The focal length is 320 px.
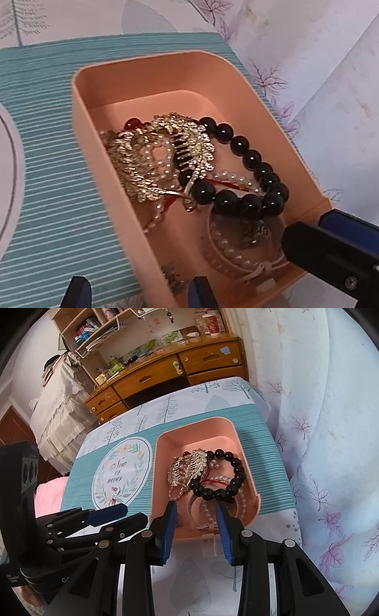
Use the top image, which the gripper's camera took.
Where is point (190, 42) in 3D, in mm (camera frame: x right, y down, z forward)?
(4, -121, 328)

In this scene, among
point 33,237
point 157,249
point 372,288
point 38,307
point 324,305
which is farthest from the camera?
point 324,305

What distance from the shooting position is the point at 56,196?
0.629 feet

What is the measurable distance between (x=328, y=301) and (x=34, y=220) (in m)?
0.230

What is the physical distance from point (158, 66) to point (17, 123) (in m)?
0.115

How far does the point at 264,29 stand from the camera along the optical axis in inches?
17.96

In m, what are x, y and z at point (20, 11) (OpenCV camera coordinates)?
(-0.170, -0.159, 0.279)

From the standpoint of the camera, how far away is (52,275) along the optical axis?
0.165 m

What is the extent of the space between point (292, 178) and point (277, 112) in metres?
0.361

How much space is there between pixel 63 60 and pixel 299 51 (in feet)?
1.200

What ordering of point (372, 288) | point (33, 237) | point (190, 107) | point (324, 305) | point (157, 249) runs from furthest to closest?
1. point (190, 107)
2. point (324, 305)
3. point (157, 249)
4. point (33, 237)
5. point (372, 288)

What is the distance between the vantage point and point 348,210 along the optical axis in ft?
1.309

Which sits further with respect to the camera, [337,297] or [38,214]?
[337,297]

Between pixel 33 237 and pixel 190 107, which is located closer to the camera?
pixel 33 237

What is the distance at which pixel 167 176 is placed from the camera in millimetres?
205

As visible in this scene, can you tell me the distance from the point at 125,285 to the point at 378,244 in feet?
0.479

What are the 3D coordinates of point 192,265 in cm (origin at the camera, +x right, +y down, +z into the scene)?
(0.3, 7.2, 19.6)

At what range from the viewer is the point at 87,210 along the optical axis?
0.194m

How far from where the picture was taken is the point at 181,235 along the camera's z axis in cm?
20.5

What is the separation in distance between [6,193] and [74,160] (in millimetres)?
52

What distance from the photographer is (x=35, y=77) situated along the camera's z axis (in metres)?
0.237

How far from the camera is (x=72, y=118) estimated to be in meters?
0.212

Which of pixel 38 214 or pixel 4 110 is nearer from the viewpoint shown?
pixel 38 214
